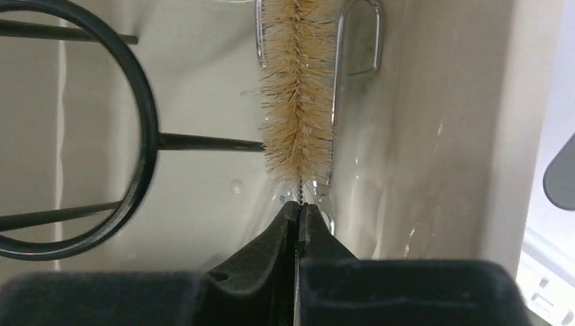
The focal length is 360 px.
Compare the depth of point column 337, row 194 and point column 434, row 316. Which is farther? Point column 337, row 194
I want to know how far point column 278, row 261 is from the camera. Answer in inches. 3.6 inches
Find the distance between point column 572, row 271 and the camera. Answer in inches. 8.1 inches
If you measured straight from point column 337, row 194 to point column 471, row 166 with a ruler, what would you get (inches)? 5.6 inches
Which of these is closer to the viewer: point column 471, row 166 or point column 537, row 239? Point column 471, row 166
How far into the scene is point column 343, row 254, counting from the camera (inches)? 3.5 inches
